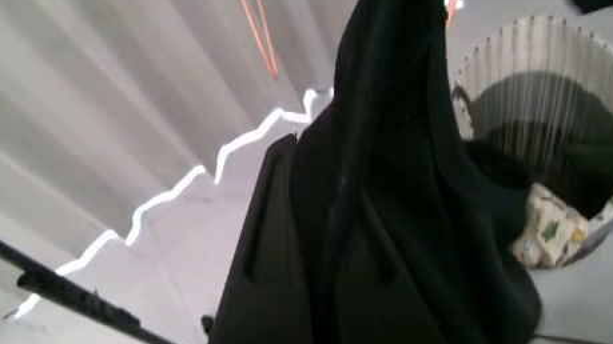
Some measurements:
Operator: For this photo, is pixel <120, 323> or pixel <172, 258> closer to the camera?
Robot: pixel <120, 323>
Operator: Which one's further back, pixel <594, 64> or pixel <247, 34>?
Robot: pixel <247, 34>
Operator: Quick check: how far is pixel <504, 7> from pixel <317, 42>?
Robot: 73 cm
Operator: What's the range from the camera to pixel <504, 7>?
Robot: 168 cm
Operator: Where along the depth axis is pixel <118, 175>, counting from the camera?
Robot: 147 cm
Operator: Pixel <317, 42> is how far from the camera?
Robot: 154 cm
